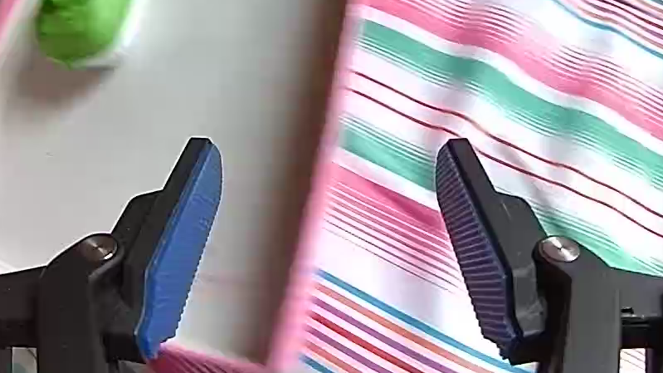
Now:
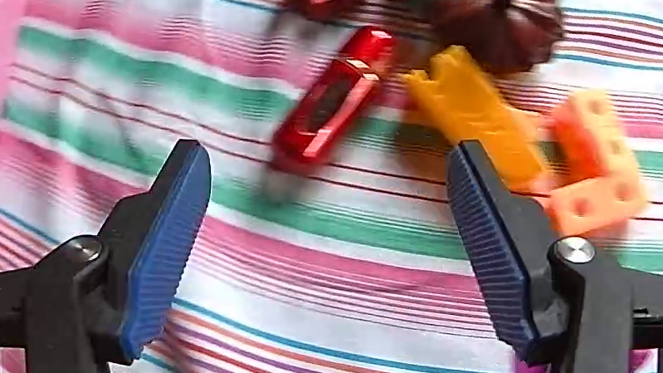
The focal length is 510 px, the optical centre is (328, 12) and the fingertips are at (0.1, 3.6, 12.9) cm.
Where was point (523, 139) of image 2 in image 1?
out of view
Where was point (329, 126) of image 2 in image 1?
out of view
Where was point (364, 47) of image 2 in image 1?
out of view
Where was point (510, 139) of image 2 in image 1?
out of view
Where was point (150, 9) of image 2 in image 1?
[553, 36]
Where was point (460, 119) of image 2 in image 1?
out of view
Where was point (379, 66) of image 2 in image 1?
out of view
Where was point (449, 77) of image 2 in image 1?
out of view
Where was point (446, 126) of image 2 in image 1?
out of view
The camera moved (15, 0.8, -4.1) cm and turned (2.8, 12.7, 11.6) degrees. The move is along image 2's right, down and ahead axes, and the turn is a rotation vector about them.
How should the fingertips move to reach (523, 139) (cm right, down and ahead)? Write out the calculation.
In image 1: out of view, so can't triangulate
Depth by eye: about 18.0 cm
Right of the camera: about 7.4 cm
Down from the camera: about 4.8 cm
From the fingertips = (right, down, depth) - fingertips = (7.4, 4.8, 18.0) - (0.1, 3.6, 12.9) = (7.3, 1.2, 5.1) cm
Between the fingers? no
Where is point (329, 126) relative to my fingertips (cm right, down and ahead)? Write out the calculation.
In image 1: out of view, so can't triangulate
Depth by eye: about 20.5 cm
Right of the camera = (x - centre x) * depth / focal length = (329 - 328) * 20.5 / 510 = 0.0 cm
Down from the camera = (y - centre y) * depth / focal length = (126 - 12) * 20.5 / 510 = 4.6 cm
From the fingertips = (right, down, depth) - fingertips = (0.0, 4.6, 20.5) - (0.1, 3.6, 12.9) = (-0.1, 1.0, 7.6) cm
Between the fingers? no
